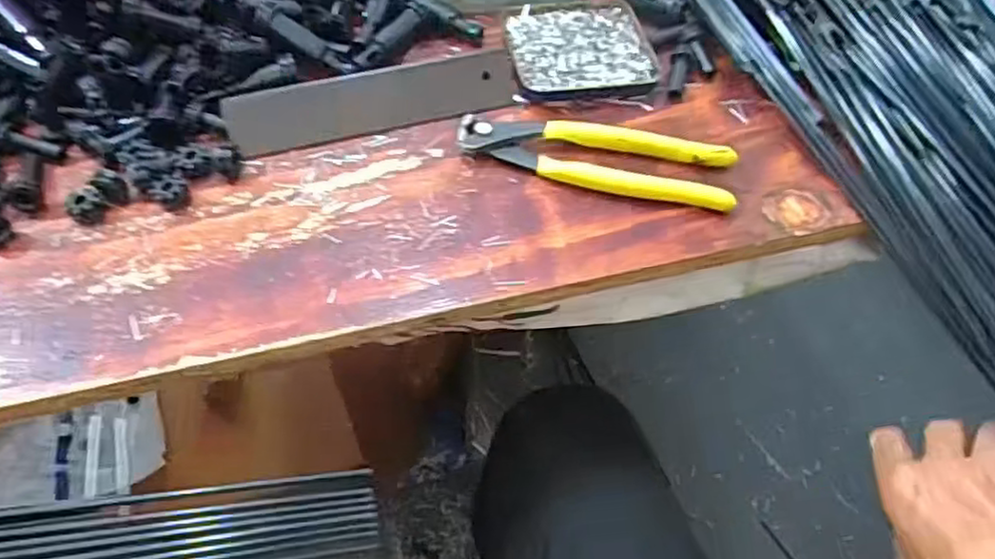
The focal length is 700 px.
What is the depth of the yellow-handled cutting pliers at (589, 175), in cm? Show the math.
Opposite edges: (458, 146), (732, 193)
Real size parallel to the image plane ~ 16.9 cm
Apparent size = sqrt((732 - 458)**2 + (193 - 146)**2) = 278 px
Depth = focal length * real size / apparent size = 700 * 16.9 / 278 = 42.6 cm
